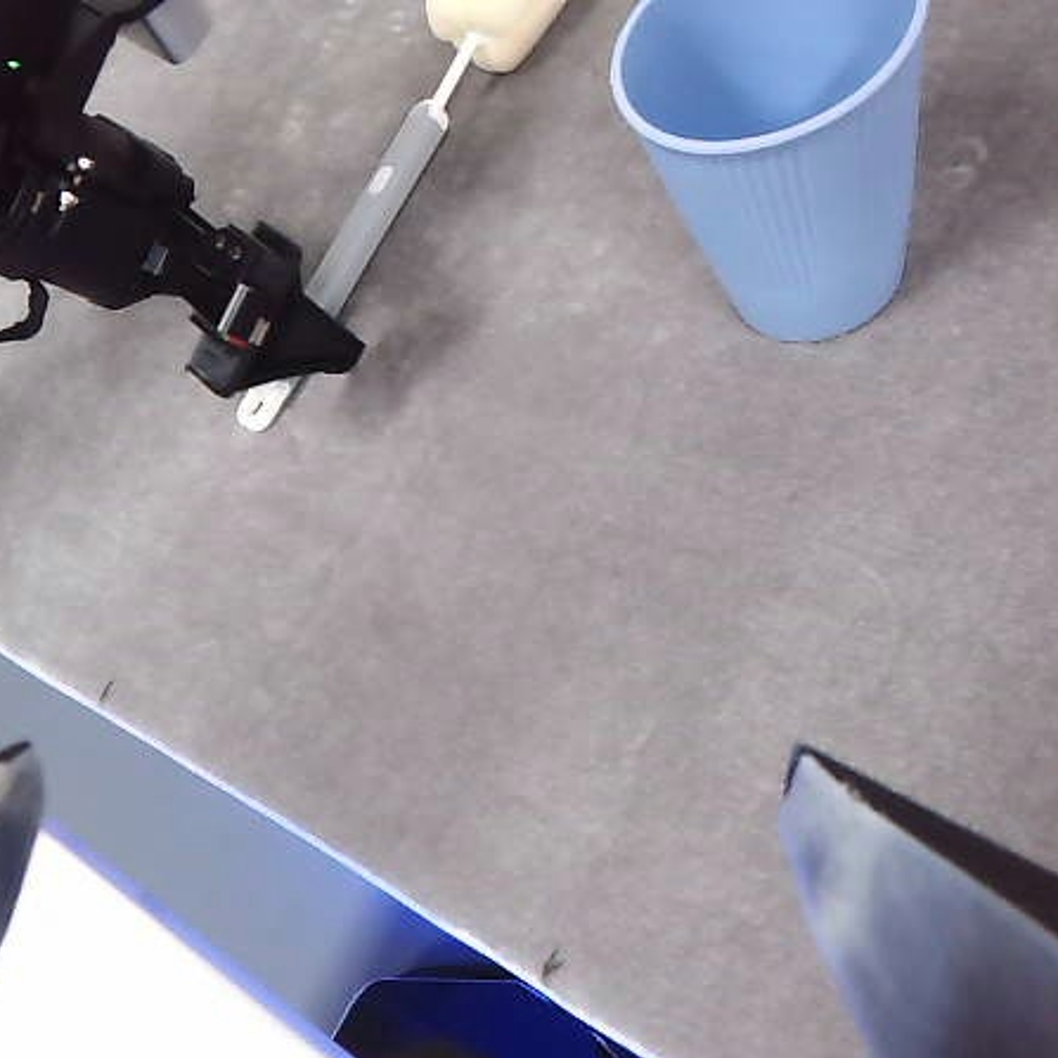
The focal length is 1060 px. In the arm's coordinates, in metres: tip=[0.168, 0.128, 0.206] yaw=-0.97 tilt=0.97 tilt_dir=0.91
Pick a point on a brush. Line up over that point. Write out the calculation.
Brush: at (379, 211)
Going straight down, the gripper lands at: (705, 1006)
Error right in the image ≈ -0.096 m
Error up in the image ≈ 0.327 m
Image right, in the arm's axes = (cos(yaw), sin(yaw)) = (cos(-0.97), sin(-0.97)) = (0.565, -0.825)
Image up, in the arm's axes = (-sin(yaw), cos(yaw)) = (0.825, 0.565)
Move = error right · image right + error up · image up = -0.096 · (0.565, -0.825) + 0.327 · (0.825, 0.565) = (0.216, 0.264) m
Target = tip + move = (0.168, 0.128) + (0.216, 0.264) = (0.384, 0.392) m
Length of the move = √(0.216² + 0.264²) = 0.341 m
Lined up before moving (within 0.02 m)? 0.341 ≥ 0.02, so no
